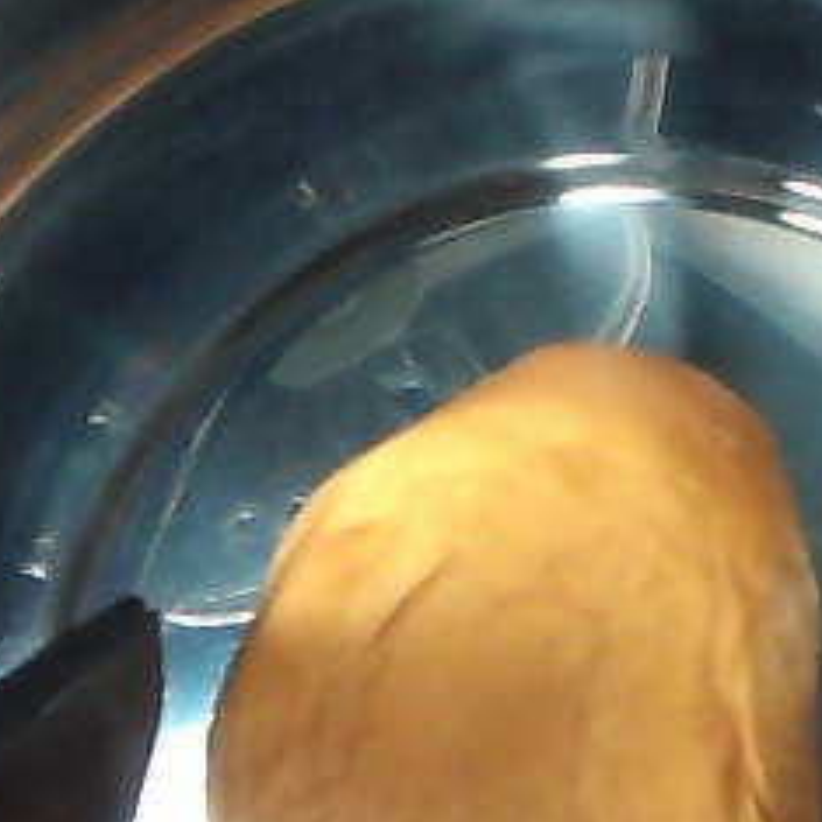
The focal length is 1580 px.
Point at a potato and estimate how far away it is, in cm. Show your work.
Pixel: (512, 799)
Endpoints: (215, 729), (813, 729)
Size in pixels = 813 - 215 = 598 px
Physical size ≈ 4.5 cm
Depth = focal length × physical size / size in pixels = 1580 × 4.5 / 598 = 11.9 cm
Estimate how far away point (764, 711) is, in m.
0.116
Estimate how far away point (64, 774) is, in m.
0.105
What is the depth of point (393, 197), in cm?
18.9
